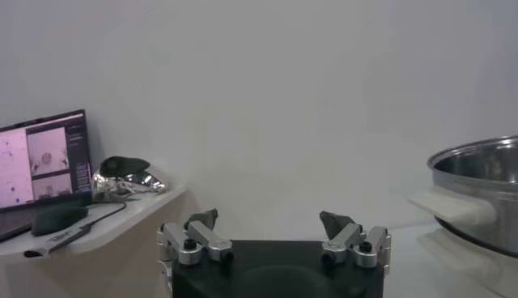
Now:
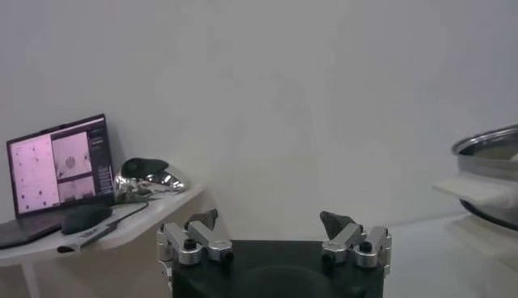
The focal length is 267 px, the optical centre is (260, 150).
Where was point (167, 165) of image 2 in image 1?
[148, 165]
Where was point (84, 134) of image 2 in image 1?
[62, 129]
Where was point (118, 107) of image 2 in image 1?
[99, 103]
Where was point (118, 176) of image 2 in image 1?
[97, 175]
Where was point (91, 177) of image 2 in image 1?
[68, 175]
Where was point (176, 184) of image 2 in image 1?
[156, 184]
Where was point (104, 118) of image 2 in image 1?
[83, 114]
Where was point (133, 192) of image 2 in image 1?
[112, 191]
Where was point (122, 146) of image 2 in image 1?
[102, 144]
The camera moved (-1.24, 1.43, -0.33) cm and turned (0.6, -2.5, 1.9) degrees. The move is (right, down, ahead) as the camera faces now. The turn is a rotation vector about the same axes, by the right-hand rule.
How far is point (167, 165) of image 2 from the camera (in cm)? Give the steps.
In image 1: (148, 165)
Lens distortion: small
With the camera's turn undone = (148, 165) rotated by (-0.6, 2.5, -1.9) degrees = (162, 171)
Disparity in y = 171 - 165 = 6 px, too small to triangulate
Estimated depth ≈ 69.9 cm
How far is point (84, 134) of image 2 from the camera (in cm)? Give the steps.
In image 1: (62, 129)
Lens distortion: small
With the camera's turn undone = (62, 129) rotated by (-0.6, 2.5, -1.9) degrees = (79, 139)
Disparity in x = 79 - 84 = -5 px, too small to triangulate
Estimated depth ≈ 76.8 cm
